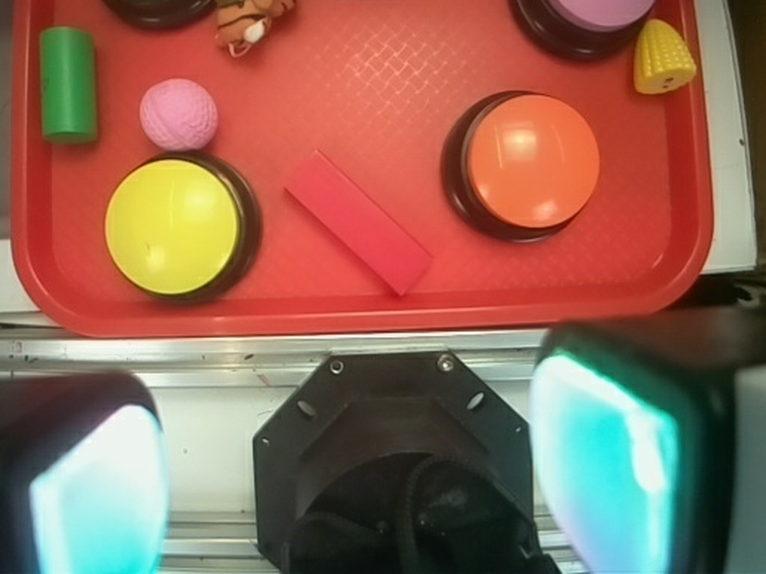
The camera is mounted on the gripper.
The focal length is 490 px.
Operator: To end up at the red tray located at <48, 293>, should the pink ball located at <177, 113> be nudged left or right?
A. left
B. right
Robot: A. left
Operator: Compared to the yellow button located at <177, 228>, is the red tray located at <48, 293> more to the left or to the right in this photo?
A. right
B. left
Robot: B. left
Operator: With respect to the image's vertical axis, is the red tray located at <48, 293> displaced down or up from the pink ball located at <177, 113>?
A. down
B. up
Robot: A. down
